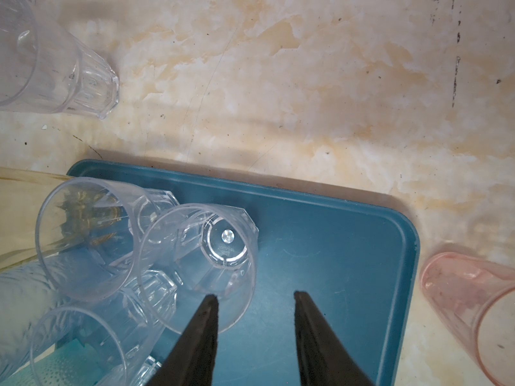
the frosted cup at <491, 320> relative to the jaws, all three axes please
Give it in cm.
Right by 22.5 centimeters, down by 10.8 centimeters, forward by 7.1 centimeters.
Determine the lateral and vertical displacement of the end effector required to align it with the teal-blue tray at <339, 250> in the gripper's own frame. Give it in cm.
Right by 8.5 centimeters, down by 6.0 centimeters.
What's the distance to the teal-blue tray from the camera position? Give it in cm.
Around 21.9 centimeters.
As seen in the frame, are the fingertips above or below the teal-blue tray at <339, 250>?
Below.
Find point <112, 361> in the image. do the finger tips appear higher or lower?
Higher.
